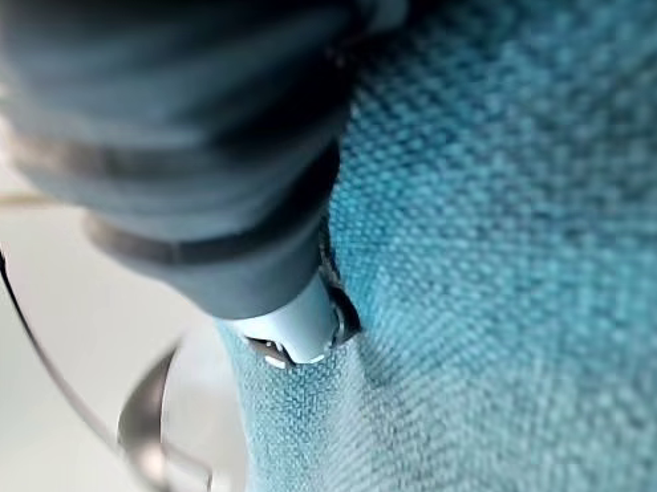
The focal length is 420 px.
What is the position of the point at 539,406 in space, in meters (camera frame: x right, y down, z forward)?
(0.038, 0.029, 0.072)

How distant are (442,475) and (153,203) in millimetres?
84

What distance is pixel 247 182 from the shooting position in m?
0.066

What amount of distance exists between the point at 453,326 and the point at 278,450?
0.099 meters

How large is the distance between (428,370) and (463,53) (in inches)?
2.39

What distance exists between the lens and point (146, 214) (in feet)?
0.297

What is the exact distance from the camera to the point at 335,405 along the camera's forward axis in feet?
0.403

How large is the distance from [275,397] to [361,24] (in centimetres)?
11.7

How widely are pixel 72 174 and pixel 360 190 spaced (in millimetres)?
59

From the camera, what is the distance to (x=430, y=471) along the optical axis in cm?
8.9

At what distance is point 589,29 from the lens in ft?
0.216

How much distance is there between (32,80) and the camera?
0.071 metres

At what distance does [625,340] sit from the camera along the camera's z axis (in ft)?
0.230

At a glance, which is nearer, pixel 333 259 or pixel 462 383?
pixel 462 383

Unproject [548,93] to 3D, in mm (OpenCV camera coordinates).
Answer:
(37, -25, 73)

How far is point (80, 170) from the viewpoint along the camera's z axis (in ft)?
0.287

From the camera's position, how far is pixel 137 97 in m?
0.064

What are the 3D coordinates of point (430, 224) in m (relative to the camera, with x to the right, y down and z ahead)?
(0.020, -0.004, 0.083)

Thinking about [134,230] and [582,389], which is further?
[134,230]

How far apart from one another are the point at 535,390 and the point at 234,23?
0.075 m
